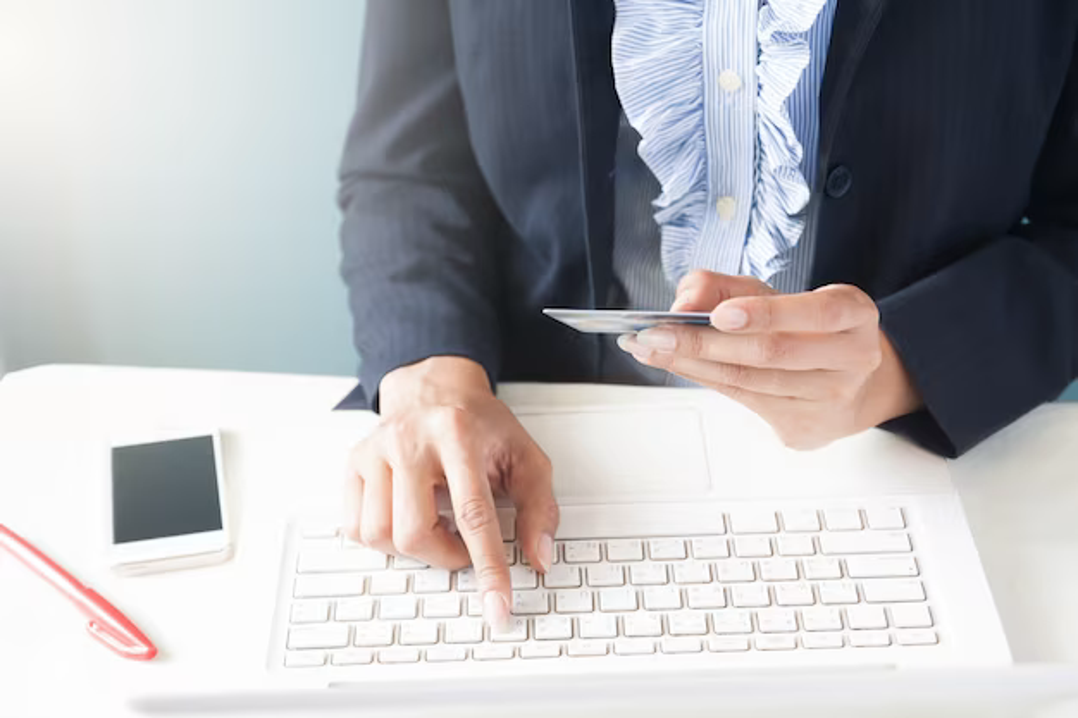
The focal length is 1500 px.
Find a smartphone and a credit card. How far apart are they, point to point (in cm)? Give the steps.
Smartphone: pixel (167, 503), depth ≈ 74.1 cm
Credit card: pixel (624, 319), depth ≈ 62.7 cm
Gap across the image ≈ 23.6 cm
Depth gap = 74.1 - 62.7 = 11.4 cm
Distance = sqrt(gap across the image^2 + depth gap^2) = sqrt(23.6^2 + 11.4^2) = 26.2 cm
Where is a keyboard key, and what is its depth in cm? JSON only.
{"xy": [865, 543], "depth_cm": 70.7}
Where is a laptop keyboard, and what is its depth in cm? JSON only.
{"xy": [620, 594], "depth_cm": 68.4}
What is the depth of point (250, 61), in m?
0.98
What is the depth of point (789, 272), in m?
0.84
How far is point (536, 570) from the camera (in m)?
0.70
